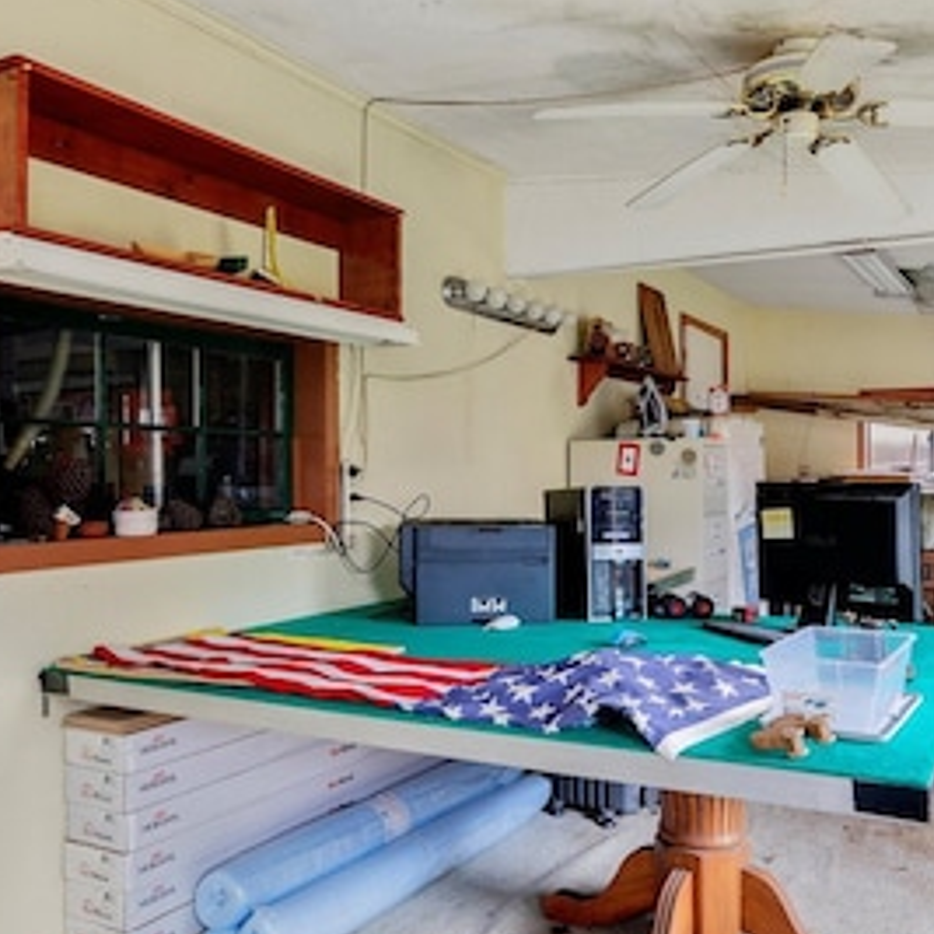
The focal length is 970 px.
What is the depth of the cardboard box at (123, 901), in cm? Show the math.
Edge pixels: (64, 902), (193, 901)
True span: about 31.0 cm
Apparent span = sqrt((193 - 64)^2 + (902 - 901)^2) = 129 px
Depth = focal length * true span / apparent span = 970 * 31.0 / 129 = 233.1 cm
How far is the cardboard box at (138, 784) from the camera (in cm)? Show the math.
Edge pixels: (63, 789), (213, 778)
True span: about 35.8 cm
Apparent span = sqrt((213 - 63)^2 + (789 - 778)^2) = 150 px
Depth = focal length * true span / apparent span = 970 * 35.8 / 150 = 231.5 cm
